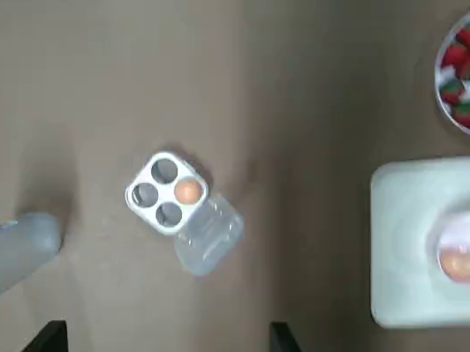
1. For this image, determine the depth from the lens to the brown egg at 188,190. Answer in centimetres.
49.2 centimetres.
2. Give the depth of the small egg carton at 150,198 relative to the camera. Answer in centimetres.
53.2 centimetres.
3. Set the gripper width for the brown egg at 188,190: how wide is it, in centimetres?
4.0 centimetres.
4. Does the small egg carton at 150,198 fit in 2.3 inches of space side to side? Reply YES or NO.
NO.
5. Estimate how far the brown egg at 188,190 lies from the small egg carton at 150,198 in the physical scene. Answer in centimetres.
7.1 centimetres.
